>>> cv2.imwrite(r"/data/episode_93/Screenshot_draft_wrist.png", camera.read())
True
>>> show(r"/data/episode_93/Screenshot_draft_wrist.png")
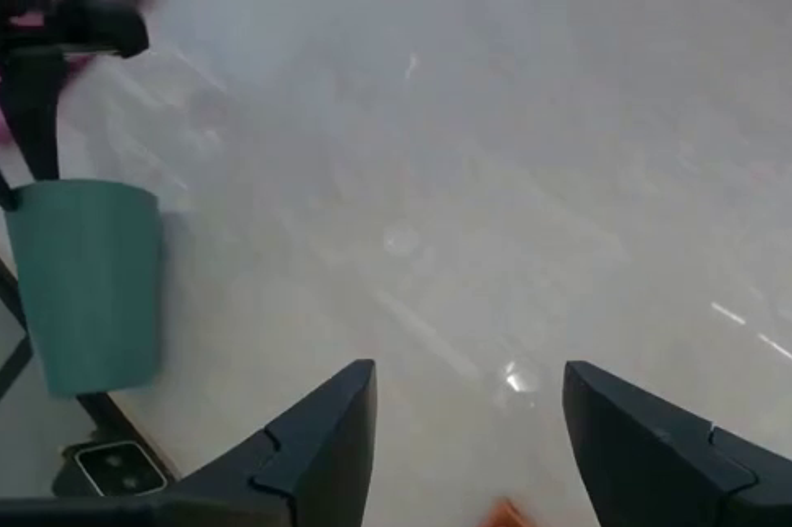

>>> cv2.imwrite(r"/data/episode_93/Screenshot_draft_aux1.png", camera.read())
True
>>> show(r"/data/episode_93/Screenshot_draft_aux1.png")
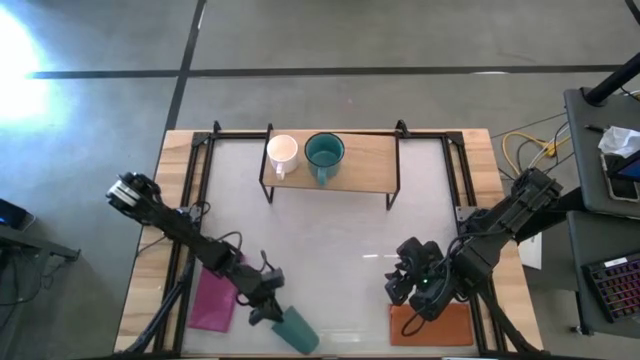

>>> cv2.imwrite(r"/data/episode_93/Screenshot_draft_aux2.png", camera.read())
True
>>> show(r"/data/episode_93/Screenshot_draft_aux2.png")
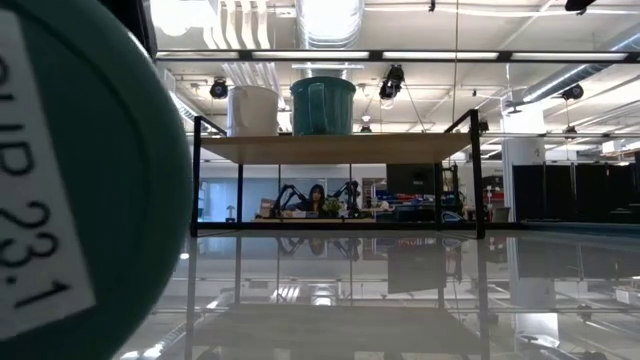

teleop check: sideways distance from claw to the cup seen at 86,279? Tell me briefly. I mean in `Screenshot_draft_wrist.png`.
Looks like 22.3 centimeters left.

